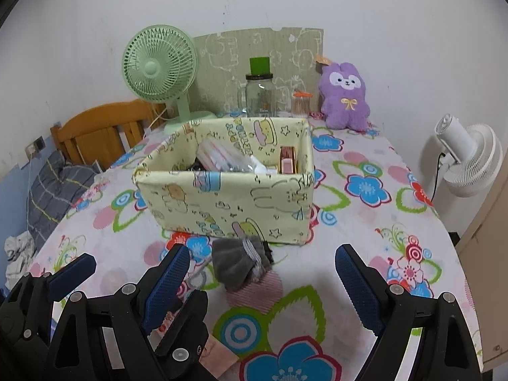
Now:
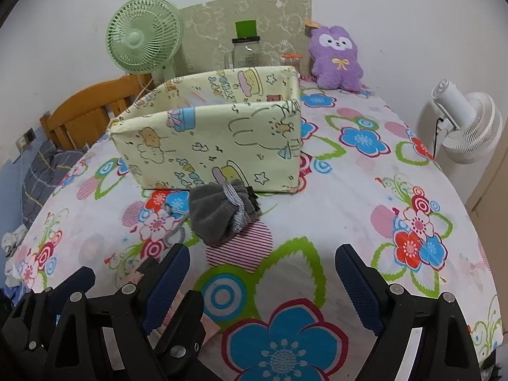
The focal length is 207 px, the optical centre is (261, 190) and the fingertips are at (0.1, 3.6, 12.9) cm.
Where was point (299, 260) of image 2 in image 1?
[304, 304]
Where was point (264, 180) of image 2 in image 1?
[277, 235]
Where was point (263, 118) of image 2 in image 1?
[282, 189]
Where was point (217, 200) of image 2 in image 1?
[238, 254]
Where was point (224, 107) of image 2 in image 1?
[247, 177]
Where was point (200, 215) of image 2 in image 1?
[223, 267]
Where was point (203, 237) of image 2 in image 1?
[225, 285]
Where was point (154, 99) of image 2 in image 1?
[174, 143]
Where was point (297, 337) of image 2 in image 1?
[301, 366]
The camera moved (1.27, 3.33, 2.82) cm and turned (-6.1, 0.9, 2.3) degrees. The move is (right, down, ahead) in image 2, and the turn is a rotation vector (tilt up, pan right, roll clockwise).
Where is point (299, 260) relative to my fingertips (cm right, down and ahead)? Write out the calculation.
In image 1: (304, 304)
Lens distortion: too large to triangulate
Depth ≈ 15.7 cm
Right of the camera ≈ 3.0 cm
Down from the camera ≈ 5.5 cm
From the fingertips = (right, down, depth) − fingertips = (3.0, 5.5, 15.7) − (0.1, 3.6, 12.9) = (2.9, 1.9, 2.8) cm
Is that point where the fingertips would close? no
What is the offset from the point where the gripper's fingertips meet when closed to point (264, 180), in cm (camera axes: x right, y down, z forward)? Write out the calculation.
In image 1: (277, 235)
Lens distortion: small
Corrected for the turn = (277, 235) rotated by (6.1, -0.9, -2.3) degrees = (275, 212)
Shift in y = 212 − 180 = 32 px
Pixels from centre = 212 − 190 = 22 px
Depth = (focal length × move down − pixels from centre × move ahead) / shift = (207 × 3.33 − 22 × 2.82) / 32 = (689.31 − 62.04) / 32 = 627.27 / 32 = 19.6 cm
Right of the camera = (x − centre x) × depth / focal length = (264 − 261) × 19.6 / 207 = 0.3 cm
Down from the camera = (y − centre y) × depth / focal length = (180 − 190) × 19.6 / 207 = -0.9 cm
From the fingertips = (right, down, depth) − fingertips = (0.3, -0.9, 19.6) − (0.1, 3.6, 12.9) = (0.2, -4.5, 6.7) cm
Is that point where the fingertips would close? no
